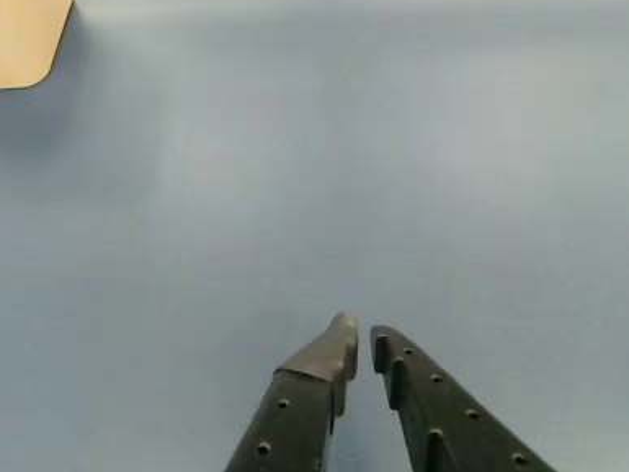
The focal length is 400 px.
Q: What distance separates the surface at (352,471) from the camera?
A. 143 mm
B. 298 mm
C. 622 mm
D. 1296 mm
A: A.
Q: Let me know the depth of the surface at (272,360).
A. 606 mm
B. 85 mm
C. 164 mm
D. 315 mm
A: C.
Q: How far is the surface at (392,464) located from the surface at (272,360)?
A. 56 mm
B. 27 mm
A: A.
